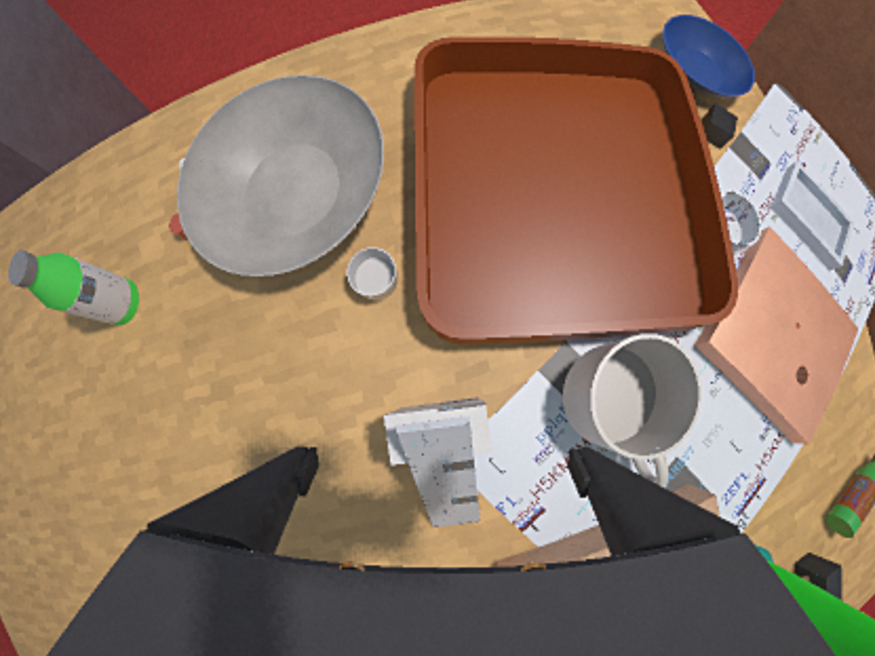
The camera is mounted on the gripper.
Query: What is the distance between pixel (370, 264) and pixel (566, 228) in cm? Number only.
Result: 18.2
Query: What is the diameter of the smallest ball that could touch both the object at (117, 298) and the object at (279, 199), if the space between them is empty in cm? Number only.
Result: 10.1
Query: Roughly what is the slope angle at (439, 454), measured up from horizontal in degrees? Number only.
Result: 53
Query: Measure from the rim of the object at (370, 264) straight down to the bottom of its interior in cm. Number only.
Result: 2.2
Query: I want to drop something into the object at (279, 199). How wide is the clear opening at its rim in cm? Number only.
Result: 20.0
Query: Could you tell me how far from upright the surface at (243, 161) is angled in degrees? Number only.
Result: 55
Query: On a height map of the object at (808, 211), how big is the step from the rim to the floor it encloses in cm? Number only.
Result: 1.6
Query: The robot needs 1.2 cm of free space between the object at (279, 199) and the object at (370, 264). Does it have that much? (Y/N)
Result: Y
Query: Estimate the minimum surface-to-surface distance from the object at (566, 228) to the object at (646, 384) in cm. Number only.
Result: 0.7
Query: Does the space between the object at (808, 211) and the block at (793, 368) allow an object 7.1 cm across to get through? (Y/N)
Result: N
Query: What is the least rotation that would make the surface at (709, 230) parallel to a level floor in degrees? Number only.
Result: 90
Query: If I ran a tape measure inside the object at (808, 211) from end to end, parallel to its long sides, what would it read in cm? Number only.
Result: 9.9
